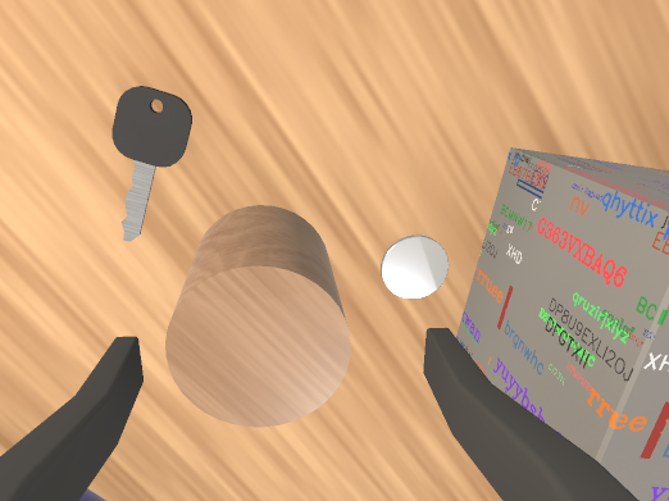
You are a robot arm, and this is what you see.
Question: In this image, is the coin at <414, 267> over 400 millimetres away from the camera?
Answer: no

Question: Tell me which of the box at <626, 326> and the key at <148, 144> is more distant from the lens.
Answer: the key

Question: From point <199, 64>, how far is point <305, 190>?
Answer: 50 millimetres

Question: what's the real distance the key at <148, 144> to the box at <626, 326>
Answer: 133 millimetres

